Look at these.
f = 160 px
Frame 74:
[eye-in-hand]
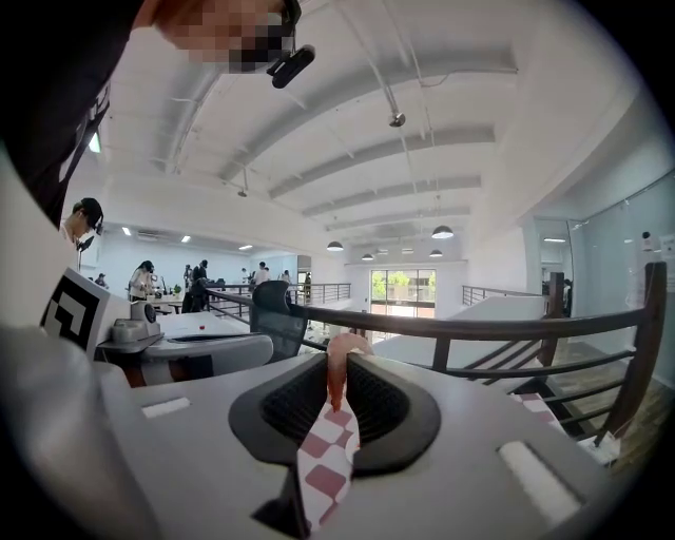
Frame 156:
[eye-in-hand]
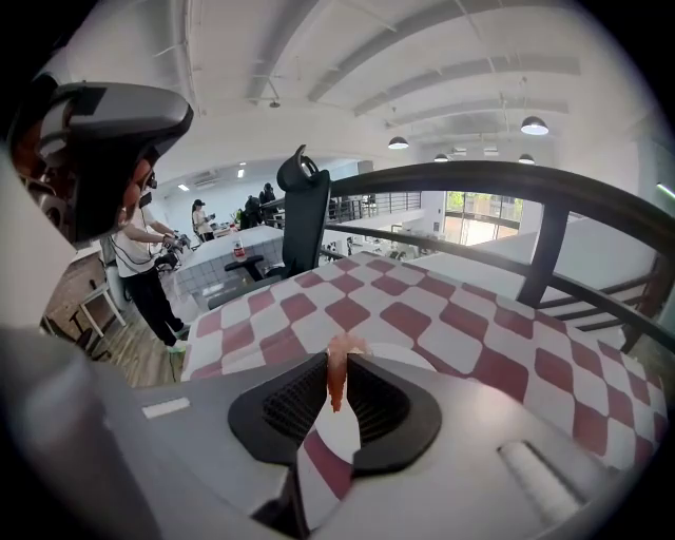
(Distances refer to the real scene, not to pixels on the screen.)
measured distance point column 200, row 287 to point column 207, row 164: 360 cm
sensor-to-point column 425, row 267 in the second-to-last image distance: 486 cm
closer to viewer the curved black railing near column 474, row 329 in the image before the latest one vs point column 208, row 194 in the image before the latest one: the curved black railing near column 474, row 329 in the image before the latest one
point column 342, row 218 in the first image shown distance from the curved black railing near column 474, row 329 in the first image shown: 533 cm
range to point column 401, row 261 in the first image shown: 532 cm
